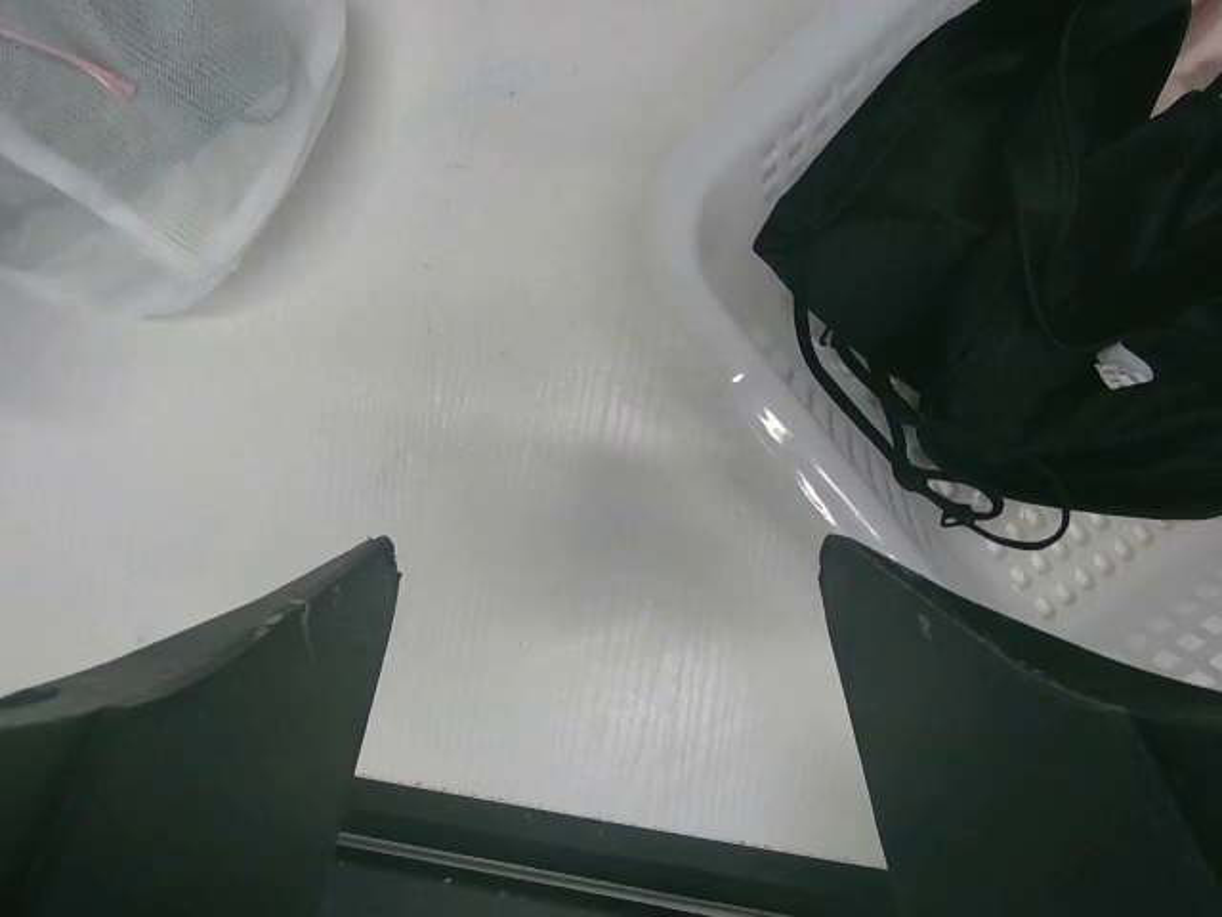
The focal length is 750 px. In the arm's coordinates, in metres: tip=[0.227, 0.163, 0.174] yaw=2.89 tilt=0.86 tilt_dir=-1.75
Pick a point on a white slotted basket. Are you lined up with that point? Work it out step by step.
White slotted basket: pixel (1127, 587)
Going straight down, the gripper lands at: (644, 502)
Gap right in the picture ≈ 0.192 m
Gap up in the picture ≈ -0.033 m
Picture right, in the arm's axes = (cos(yaw), sin(yaw)) = (cos(2.89), sin(2.89)) = (-0.969, 0.249)
Picture up, in the arm's axes = (-sin(yaw), cos(yaw)) = (-0.249, -0.969)
Move = gap right × picture right + gap up × picture up = 0.192 × (-0.969, 0.249) + (-0.033) × (-0.249, -0.969) = (-0.178, 0.080) m
Goal = tip + move = (0.227, 0.163) + (-0.178, 0.080) = (0.049, 0.243) m
Length of the move = √((-0.178)² + 0.080²) = 0.195 m
Lined up (within 0.02 m)? 0.195 ≥ 0.02, so no
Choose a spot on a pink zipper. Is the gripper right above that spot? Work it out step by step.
Pink zipper: pixel (121, 86)
Going straight down, the gripper lands at: (644, 502)
Gap right in the picture ≈ -0.161 m
Gap up in the picture ≈ 0.138 m
Picture right, in the arm's axes = (cos(yaw), sin(yaw)) = (cos(2.89), sin(2.89)) = (-0.969, 0.249)
Picture up, in the arm's axes = (-sin(yaw), cos(yaw)) = (-0.249, -0.969)
Move = gap right × picture right + gap up × picture up = -0.161 × (-0.969, 0.249) + 0.138 × (-0.249, -0.969) = (0.122, -0.174) m
Goal = tip + move = (0.227, 0.163) + (0.122, -0.174) = (0.349, -0.011) m
Length of the move = √(0.122² + (-0.174)²) = 0.213 m
Lined up (within 0.02 m)? 0.213 ≥ 0.02, so no
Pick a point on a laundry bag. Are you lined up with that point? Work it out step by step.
Laundry bag: pixel (163, 119)
Going straight down, the gripper lands at: (644, 502)
Gap right in the picture ≈ -0.156 m
Gap up in the picture ≈ 0.132 m
Picture right, in the arm's axes = (cos(yaw), sin(yaw)) = (cos(2.89), sin(2.89)) = (-0.969, 0.249)
Picture up, in the arm's axes = (-sin(yaw), cos(yaw)) = (-0.249, -0.969)
Move = gap right × picture right + gap up × picture up = -0.156 × (-0.969, 0.249) + 0.132 × (-0.249, -0.969) = (0.118, -0.167) m
Goal = tip + move = (0.227, 0.163) + (0.118, -0.167) = (0.345, -0.004) m
Length of the move = √(0.118² + (-0.167)²) = 0.204 m
Lined up (within 0.02 m)? 0.204 ≥ 0.02, so no
